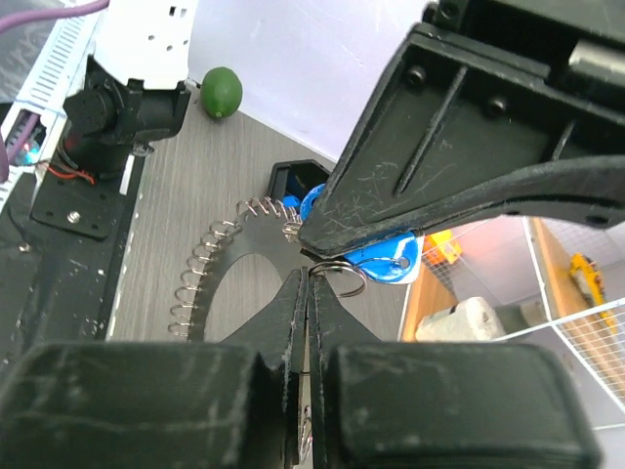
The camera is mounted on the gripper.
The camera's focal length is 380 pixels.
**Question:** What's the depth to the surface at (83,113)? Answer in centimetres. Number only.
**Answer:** 33.8

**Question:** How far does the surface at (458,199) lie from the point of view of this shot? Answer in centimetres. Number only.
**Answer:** 12.5

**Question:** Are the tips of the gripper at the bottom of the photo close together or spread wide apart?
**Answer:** The tips of the gripper are close together.

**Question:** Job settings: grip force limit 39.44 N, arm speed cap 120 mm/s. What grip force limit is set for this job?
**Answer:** The grip force limit is 39.44 N.

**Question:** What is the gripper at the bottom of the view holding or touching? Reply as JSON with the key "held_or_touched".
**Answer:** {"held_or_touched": "thin metal ring"}

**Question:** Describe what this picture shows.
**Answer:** A dark gripper pinches a thin metal ring with a blue item beside it, next to another black robot gripper, above a grey surface with a green fruit and a coiled wire in view.

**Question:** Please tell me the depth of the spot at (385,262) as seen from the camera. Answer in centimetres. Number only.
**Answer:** 13.4

